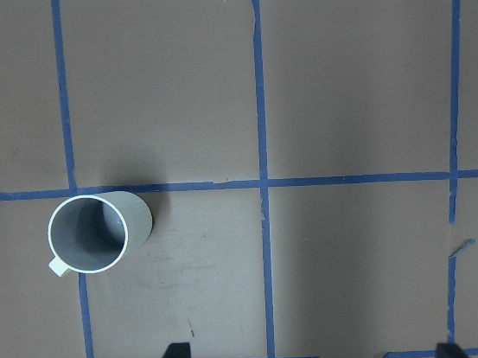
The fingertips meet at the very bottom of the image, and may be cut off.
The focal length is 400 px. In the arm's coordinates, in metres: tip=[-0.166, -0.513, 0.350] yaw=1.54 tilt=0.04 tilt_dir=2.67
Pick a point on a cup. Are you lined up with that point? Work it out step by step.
Cup: pixel (95, 229)
Where the gripper would land: (285, 233)
Offset right in the picture ≈ -0.241 m
Offset up in the picture ≈ 0.011 m
Picture right, in the arm's axes = (cos(yaw), sin(yaw)) = (cos(1.54), sin(1.54)) = (0.031, 1.000)
Picture up, in the arm's axes = (-sin(yaw), cos(yaw)) = (-1.000, 0.031)
Move = offset right * picture right + offset up * picture up = -0.241 * (0.031, 1.000) + 0.011 * (-1.000, 0.031) = (-0.018, -0.241) m
New position = tip + move = (-0.166, -0.513) + (-0.018, -0.241) = (-0.184, -0.754) m
Length of the move = sqrt((-0.018)^2 + (-0.241)^2) = 0.242 m
Lined up (within 0.02 m)? 0.242 >= 0.02, so no
